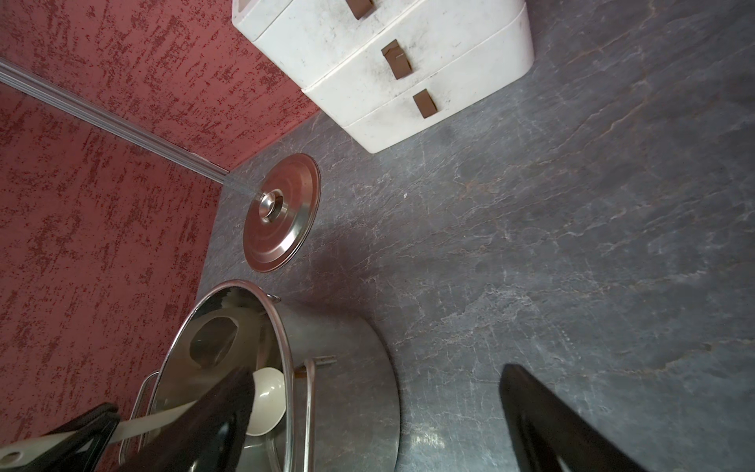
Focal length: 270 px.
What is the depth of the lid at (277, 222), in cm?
56.2
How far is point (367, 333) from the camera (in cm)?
33.6
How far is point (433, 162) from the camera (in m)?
0.388
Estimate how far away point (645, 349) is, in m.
0.211
